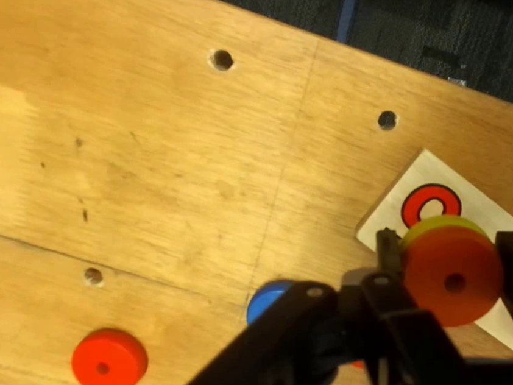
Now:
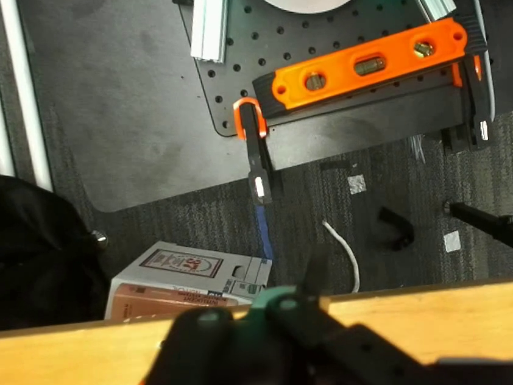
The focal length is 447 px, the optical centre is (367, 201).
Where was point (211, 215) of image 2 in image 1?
hidden
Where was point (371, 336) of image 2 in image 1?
on the gripper
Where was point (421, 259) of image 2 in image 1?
hidden
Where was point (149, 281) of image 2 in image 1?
hidden
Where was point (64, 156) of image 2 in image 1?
out of view
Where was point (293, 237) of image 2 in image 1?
hidden
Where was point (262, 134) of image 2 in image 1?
out of view
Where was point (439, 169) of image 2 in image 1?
out of view
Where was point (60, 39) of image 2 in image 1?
out of view
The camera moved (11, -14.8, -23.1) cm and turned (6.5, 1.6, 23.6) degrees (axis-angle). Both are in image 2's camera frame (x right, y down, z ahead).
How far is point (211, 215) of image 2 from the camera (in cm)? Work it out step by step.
In image 1: hidden, so can't triangulate
Depth by eye ~ 127.6 cm
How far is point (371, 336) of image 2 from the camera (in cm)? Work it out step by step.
In image 1: it moves with the camera, so can't triangulate
Depth by eye ~ 9.5 cm
